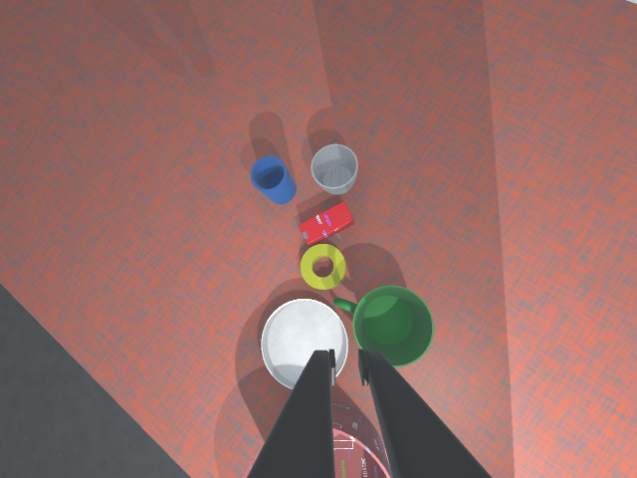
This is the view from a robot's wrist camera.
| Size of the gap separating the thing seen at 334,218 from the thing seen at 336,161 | 1.3 centimetres |
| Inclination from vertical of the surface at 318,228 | 90 degrees |
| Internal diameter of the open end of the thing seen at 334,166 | 6.2 centimetres |
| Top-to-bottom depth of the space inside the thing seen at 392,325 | 10.0 centimetres |
